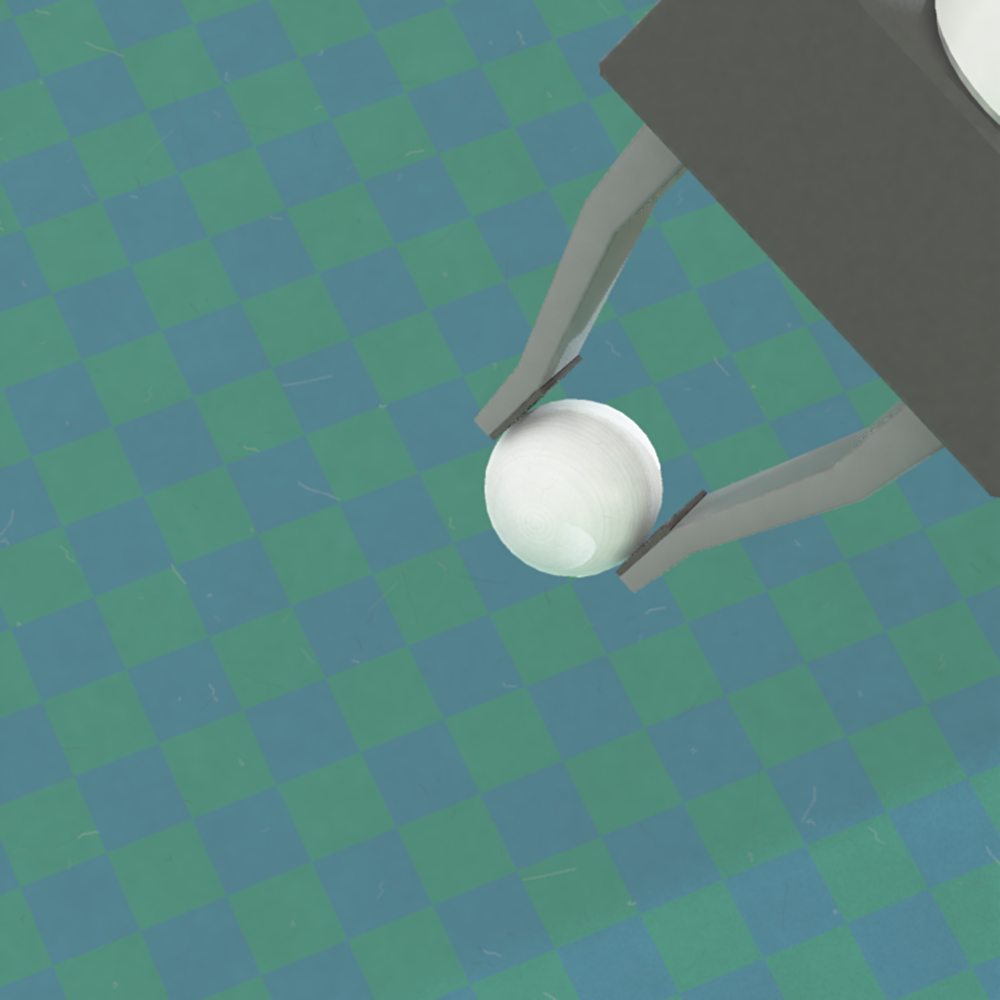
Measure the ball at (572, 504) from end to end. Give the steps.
Real span ≈ 4.2 cm
Opposite edges: (567, 575), (580, 400)
Apparent span = sqrt((580 - 567)^2 + (575 - 400)^2) = 175 px
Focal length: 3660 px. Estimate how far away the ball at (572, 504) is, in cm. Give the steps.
Depth = focal length * real span / apparent span = 3660 * 4.2 / 175 = 87.8 cm
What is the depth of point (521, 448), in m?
0.87
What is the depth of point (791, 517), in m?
0.84
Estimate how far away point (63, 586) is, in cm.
200.4
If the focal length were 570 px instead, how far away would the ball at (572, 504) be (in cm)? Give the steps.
Depth = focal length * real span / apparent span = 570 * 4.2 / 175 = 13.7 cm
